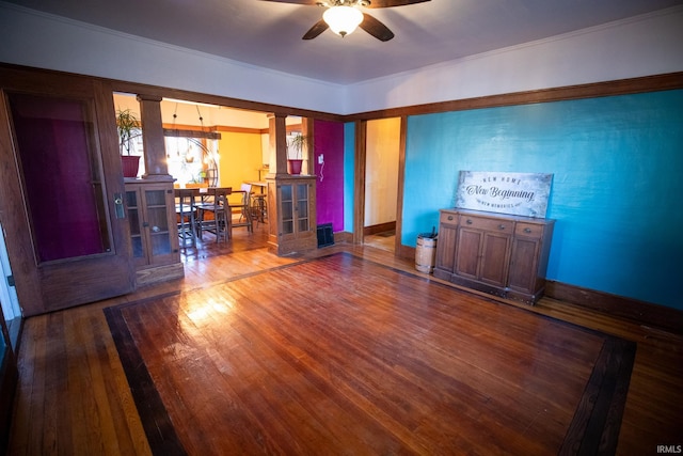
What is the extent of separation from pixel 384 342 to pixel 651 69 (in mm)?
3527

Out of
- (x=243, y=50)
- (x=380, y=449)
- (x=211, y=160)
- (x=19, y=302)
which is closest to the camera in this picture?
(x=380, y=449)

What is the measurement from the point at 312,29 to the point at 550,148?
289 centimetres

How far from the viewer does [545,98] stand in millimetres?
3410

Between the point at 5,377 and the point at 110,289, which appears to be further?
the point at 110,289

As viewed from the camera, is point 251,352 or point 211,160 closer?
point 251,352

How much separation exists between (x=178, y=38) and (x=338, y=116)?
9.39 ft

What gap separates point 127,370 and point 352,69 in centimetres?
447

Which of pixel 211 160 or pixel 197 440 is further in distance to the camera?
pixel 211 160

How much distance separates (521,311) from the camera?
10.4 ft

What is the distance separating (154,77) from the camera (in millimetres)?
3568

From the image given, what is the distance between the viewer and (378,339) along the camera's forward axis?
2631mm

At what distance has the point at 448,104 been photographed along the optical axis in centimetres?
422

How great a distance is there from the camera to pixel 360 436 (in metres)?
1.70

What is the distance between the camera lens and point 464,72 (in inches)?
158

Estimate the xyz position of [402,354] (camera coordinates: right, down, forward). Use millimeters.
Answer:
(494, 1014, 2430)

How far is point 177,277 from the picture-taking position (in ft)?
13.0

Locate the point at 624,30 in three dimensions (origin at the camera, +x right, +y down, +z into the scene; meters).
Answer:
(2.72, -1.90, 2.90)

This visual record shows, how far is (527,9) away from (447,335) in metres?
2.96

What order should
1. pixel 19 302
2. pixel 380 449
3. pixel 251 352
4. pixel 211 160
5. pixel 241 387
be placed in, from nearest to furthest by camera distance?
pixel 380 449
pixel 241 387
pixel 251 352
pixel 19 302
pixel 211 160

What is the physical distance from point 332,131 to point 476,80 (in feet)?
8.59

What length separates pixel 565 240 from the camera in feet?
11.3

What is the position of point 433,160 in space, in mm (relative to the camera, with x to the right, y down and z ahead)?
(1383, -1007, 4520)
